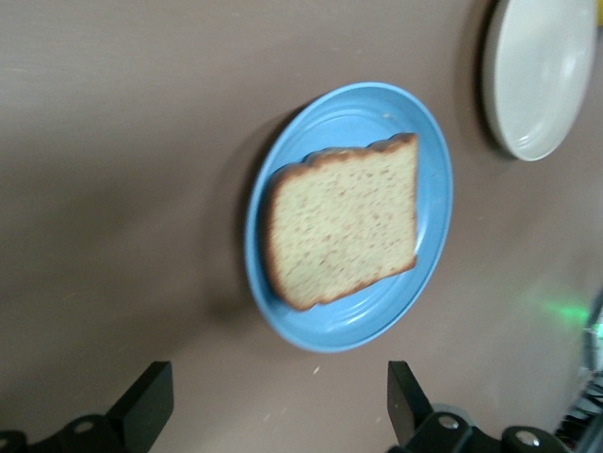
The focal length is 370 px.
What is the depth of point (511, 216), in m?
0.446
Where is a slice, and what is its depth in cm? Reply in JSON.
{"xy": [340, 228], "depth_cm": 26.2}
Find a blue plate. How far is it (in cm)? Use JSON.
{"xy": [363, 113], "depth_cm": 26.3}
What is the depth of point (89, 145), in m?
0.181
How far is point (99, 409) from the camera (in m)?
0.214
